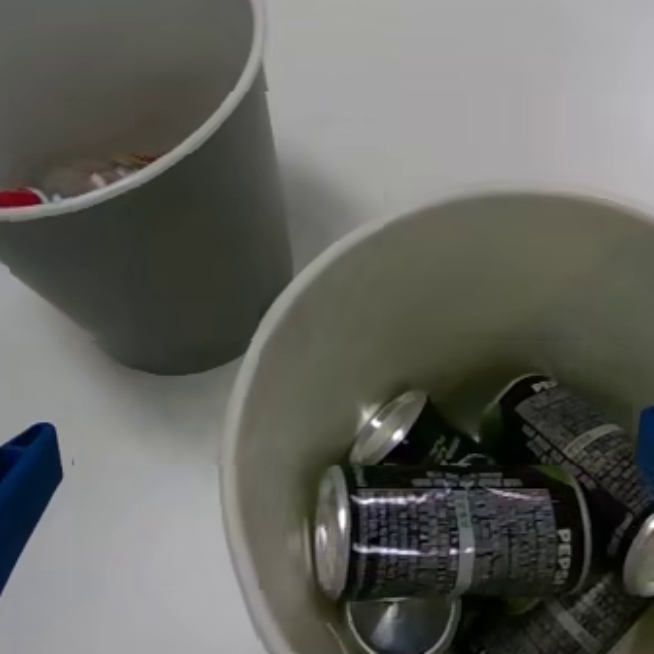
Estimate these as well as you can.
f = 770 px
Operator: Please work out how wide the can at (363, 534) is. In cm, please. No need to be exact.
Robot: 5 cm
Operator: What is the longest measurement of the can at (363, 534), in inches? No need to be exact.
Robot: 4 in
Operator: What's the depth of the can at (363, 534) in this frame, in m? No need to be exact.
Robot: 0.30 m
